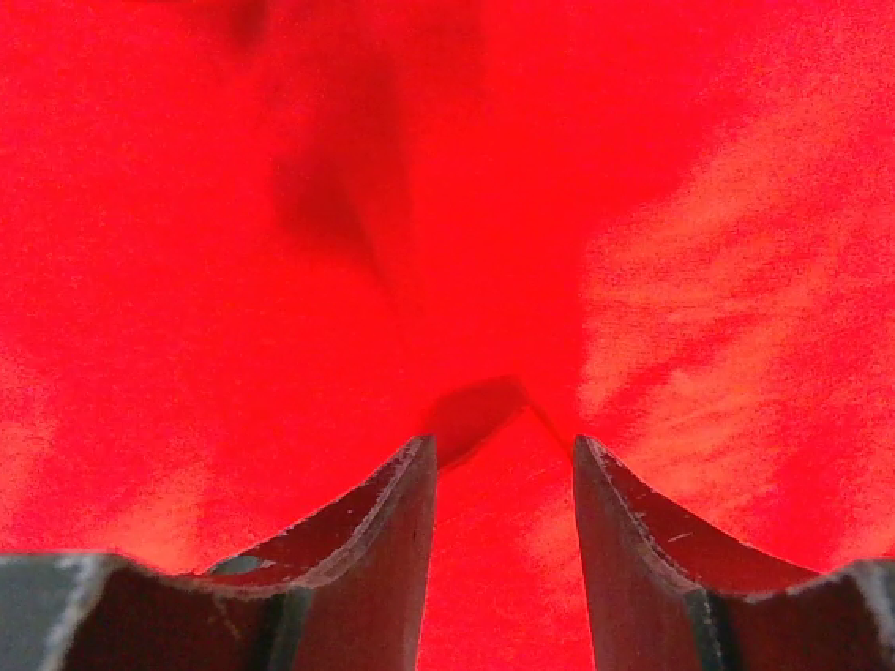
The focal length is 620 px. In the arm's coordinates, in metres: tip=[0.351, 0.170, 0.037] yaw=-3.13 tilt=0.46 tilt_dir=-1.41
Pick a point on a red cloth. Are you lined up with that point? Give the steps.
Red cloth: pixel (308, 232)
Where the gripper would land: (501, 397)
Offset right in the picture ≈ -0.047 m
Offset up in the picture ≈ 0.045 m
Picture right, in the arm's axes = (cos(yaw), sin(yaw)) = (cos(-3.13), sin(-3.13)) = (-1.000, -0.012)
Picture up, in the arm's axes = (-sin(yaw), cos(yaw)) = (0.012, -1.000)
Move = offset right × picture right + offset up × picture up = -0.047 × (-1.000, -0.012) + 0.045 × (0.012, -1.000) = (0.048, -0.044) m
Goal = tip + move = (0.351, 0.170) + (0.048, -0.044) = (0.399, 0.126) m
Distance to move = √(0.048² + (-0.044)²) = 0.065 m
Lined up (within 0.02 m)? 0.065 ≥ 0.02, so no
